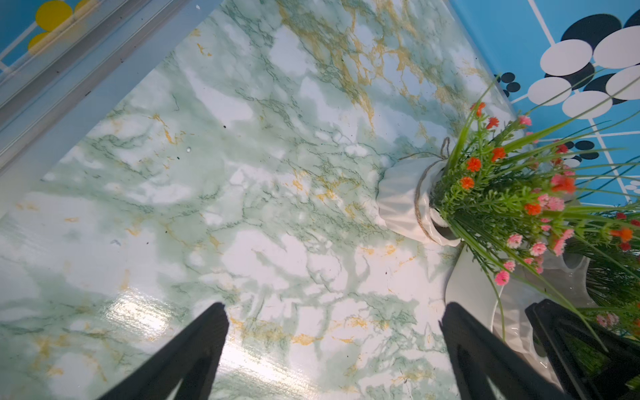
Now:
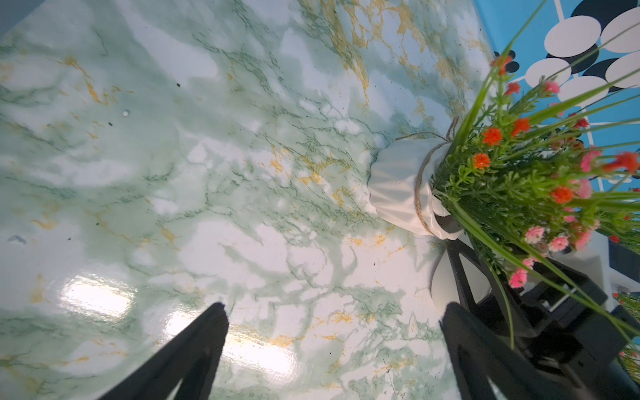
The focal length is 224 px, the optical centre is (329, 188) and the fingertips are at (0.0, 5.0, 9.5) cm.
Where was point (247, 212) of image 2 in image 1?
[274, 224]
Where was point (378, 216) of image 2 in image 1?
[387, 228]
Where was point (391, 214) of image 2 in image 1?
[397, 225]
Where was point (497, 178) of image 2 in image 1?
[482, 194]
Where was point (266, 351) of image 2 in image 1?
[289, 348]
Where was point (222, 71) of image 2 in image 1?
[256, 114]
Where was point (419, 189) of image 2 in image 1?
[417, 200]
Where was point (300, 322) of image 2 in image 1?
[319, 324]
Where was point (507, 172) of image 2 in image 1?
[488, 190]
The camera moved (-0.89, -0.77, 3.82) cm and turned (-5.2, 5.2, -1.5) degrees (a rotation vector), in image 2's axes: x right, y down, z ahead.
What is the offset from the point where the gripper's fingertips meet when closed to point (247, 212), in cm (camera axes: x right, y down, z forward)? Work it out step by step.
In image 1: (274, 224)
Lens distortion: small, but non-square pixels can throw off triangulation
Estimated depth ≈ 19.4 cm
Right of the camera ≈ -7.1 cm
Down from the camera ≈ 1.9 cm
Offset = (right, down, depth) - fingertips = (-7.1, 1.9, 19.4) - (0.0, 5.0, 9.5) = (-7.1, -3.1, 9.9) cm
If I closed now, would that point be between the fingertips? no
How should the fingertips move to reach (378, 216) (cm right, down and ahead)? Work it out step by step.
In image 1: (387, 228)
Lens distortion: small, but non-square pixels can throw off triangulation
Estimated depth ≈ 26.6 cm
Right of the camera ≈ 5.7 cm
Down from the camera ≈ 3.0 cm
Offset = (right, down, depth) - fingertips = (5.7, 3.0, 26.6) - (0.0, 5.0, 9.5) = (5.7, -2.0, 17.1) cm
If I closed now, would that point be between the fingertips? no
